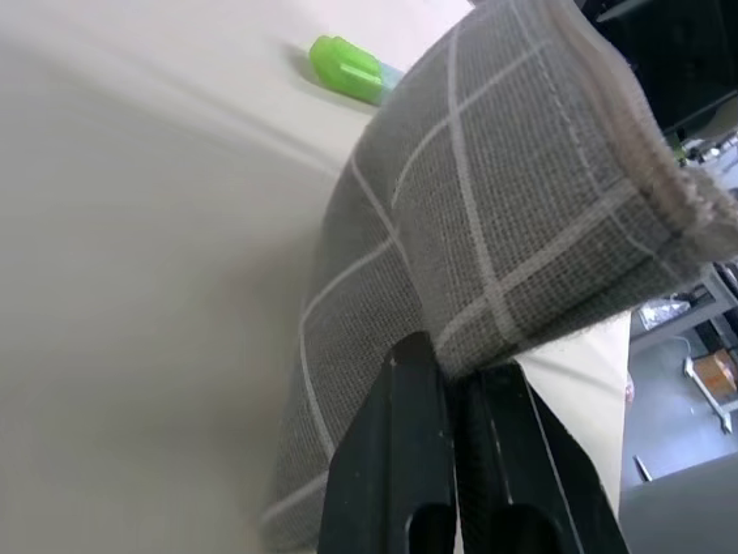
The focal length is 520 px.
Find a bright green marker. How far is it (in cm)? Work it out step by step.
Position in the image: (346, 68)
Edge pixels: (339, 93), (362, 48)
Span in the image = sqrt((362 - 339)**2 + (93 - 48)**2) = 51 px
Physical span ~ 2.8 cm
Depth = focal length * physical span / span in the image = 520 * 2.8 / 51 = 28.5 cm
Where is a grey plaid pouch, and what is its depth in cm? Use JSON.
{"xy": [507, 222], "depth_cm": 7.5}
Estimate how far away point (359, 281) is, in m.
0.12
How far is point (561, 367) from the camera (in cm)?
31.0
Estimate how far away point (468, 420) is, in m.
0.07
